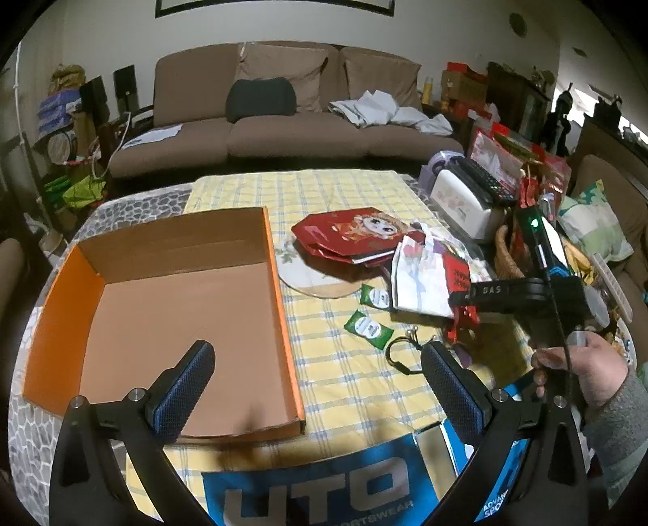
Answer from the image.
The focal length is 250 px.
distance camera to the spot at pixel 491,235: 42.2 cm.
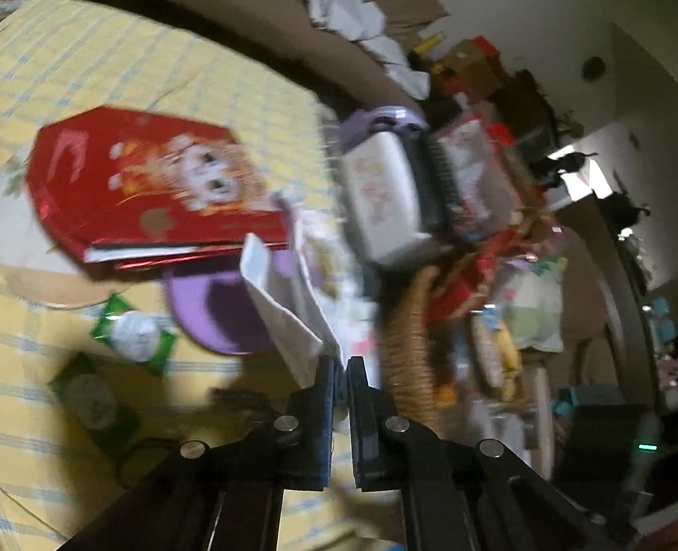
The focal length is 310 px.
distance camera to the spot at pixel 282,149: 34.3 cm.
